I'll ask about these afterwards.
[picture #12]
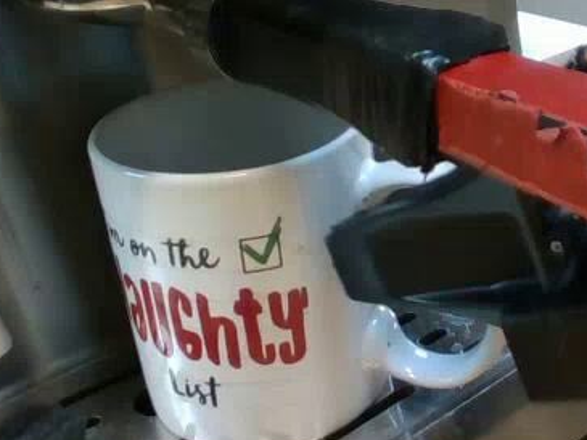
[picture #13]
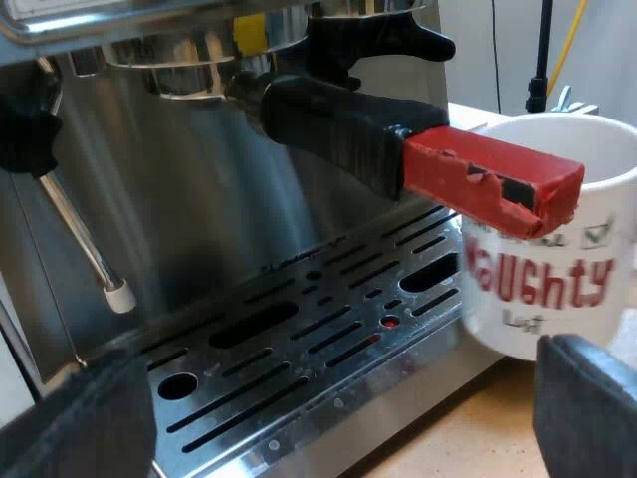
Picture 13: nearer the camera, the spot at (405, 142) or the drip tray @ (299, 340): The spot at (405, 142).
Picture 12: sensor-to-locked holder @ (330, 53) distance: 19.4 cm.
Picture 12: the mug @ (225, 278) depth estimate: 28.0 cm.
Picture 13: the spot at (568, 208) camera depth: 15.1 cm.
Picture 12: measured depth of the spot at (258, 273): 28.2 cm.
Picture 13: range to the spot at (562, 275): 27.1 cm.
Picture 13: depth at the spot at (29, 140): 26.2 cm.
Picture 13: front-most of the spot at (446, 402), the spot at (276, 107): The spot at (276, 107).
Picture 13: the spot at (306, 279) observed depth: 37.8 cm.
